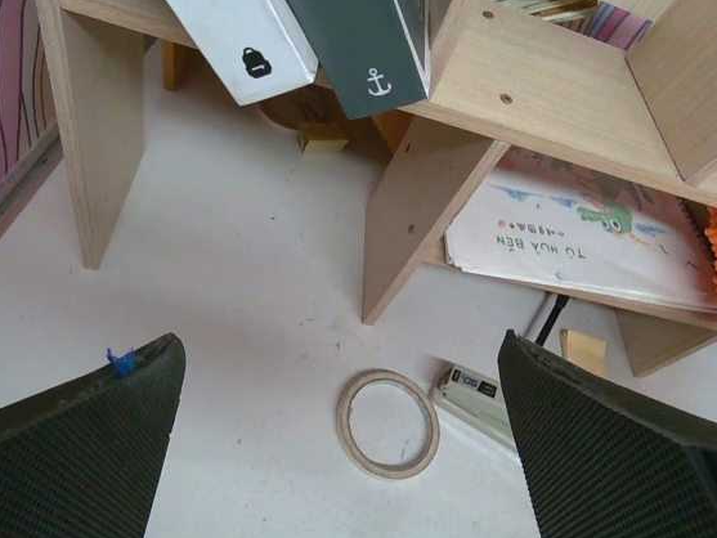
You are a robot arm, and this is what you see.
What's the depth to the spot at pixel (321, 189) (centimeters)? Format: JSON
Answer:
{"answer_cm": 56.5}
What's the depth to the spot at pixel (537, 277) (centimeters)? Format: JSON
Answer:
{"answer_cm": 40.3}
What's the depth to the spot at pixel (300, 478) (centimeters)? Format: JSON
Answer:
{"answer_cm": 38.7}
What's the depth to the spot at pixel (124, 224) (centimeters)? Format: JSON
Answer:
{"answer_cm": 45.9}
What's the depth to the spot at pixel (124, 66) (centimeters)? Format: JSON
Answer:
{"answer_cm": 37.1}
